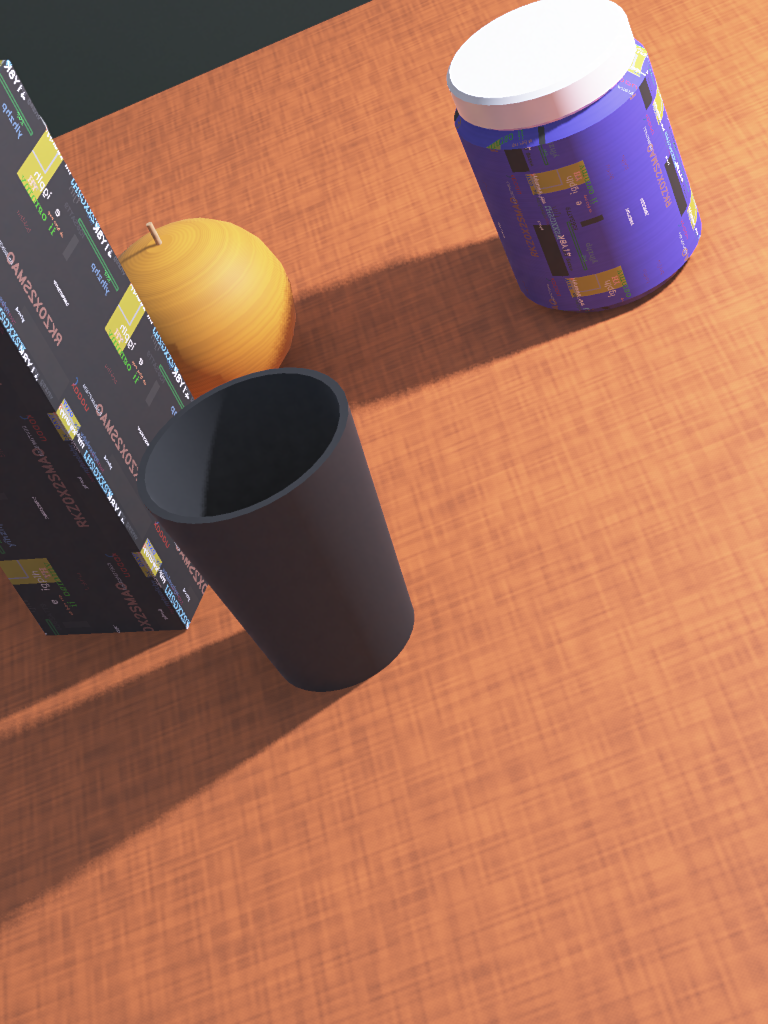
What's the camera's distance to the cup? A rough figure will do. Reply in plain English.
667 mm.

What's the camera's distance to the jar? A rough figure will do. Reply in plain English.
777 mm.

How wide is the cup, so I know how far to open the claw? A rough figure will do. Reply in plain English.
66 mm or so.

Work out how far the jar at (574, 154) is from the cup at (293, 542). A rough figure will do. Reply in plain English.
~208 mm

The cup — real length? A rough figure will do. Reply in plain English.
Around 113 mm, longest side.

